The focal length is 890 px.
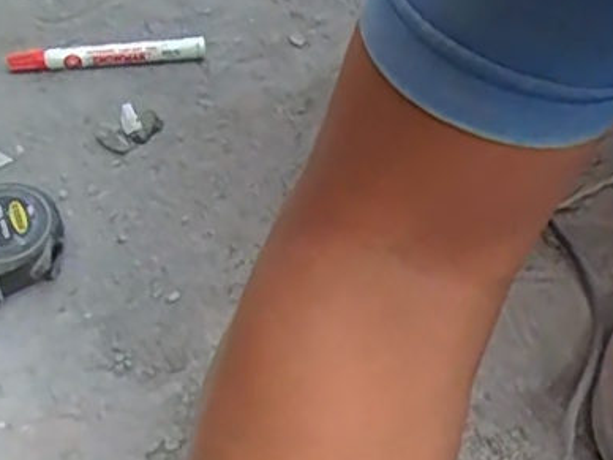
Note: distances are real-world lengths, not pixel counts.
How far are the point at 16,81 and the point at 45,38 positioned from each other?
0.040m

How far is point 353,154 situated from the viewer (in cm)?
27.6

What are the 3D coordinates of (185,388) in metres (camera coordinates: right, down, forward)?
(-0.076, 0.098, 0.542)

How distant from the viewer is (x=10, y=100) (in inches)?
25.30

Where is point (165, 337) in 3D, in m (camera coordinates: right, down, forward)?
(-0.091, 0.068, 0.556)

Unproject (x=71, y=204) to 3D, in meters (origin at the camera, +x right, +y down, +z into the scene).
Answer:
(-0.164, -0.017, 0.604)

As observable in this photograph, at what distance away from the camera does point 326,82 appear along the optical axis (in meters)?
0.688

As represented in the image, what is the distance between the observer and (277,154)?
646mm

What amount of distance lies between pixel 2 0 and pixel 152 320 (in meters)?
0.306

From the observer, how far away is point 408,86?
9.87 inches

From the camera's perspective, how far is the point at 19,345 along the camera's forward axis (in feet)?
1.766

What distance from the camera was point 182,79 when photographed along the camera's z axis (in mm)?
671

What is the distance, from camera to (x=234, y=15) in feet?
2.336

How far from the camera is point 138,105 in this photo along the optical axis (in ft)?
2.126
